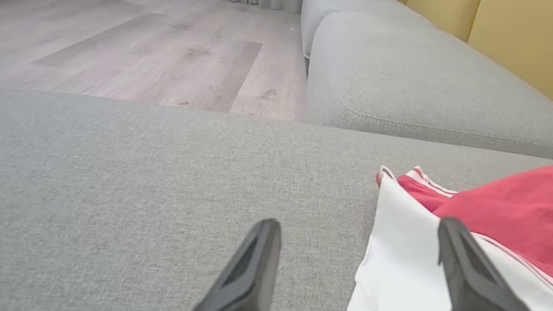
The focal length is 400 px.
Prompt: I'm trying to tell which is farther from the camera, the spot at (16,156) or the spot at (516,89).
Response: spot at (516,89)

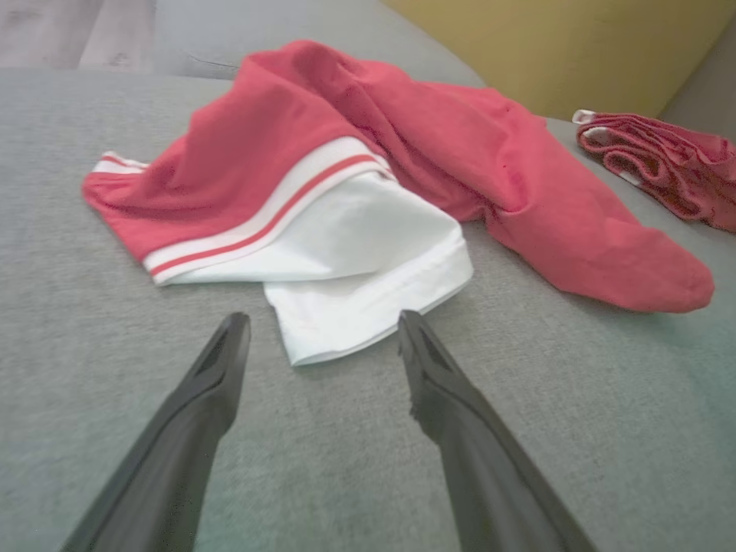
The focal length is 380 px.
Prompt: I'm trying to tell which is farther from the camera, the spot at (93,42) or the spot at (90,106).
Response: spot at (93,42)

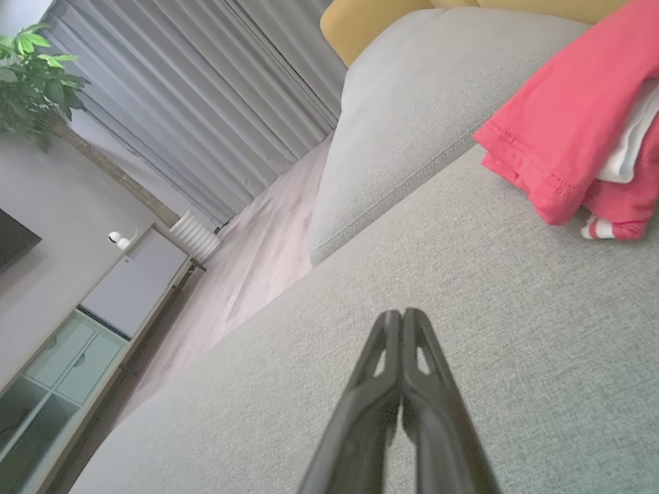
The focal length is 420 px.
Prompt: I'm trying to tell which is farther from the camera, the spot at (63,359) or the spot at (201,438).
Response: spot at (63,359)

